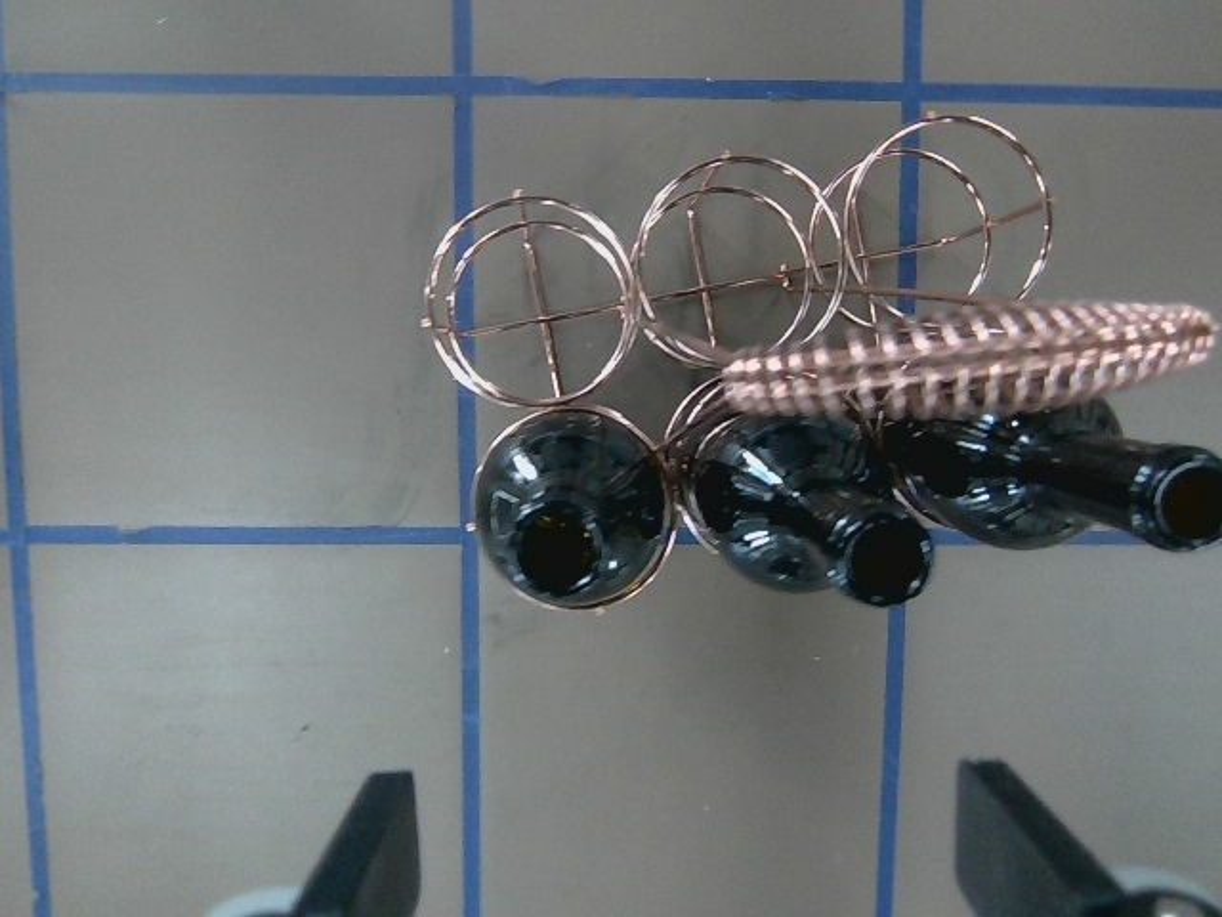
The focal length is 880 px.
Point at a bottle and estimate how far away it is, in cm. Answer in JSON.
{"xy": [575, 507], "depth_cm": 22.6}
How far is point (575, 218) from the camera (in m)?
0.467
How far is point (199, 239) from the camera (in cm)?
46.2
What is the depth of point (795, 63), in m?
0.461
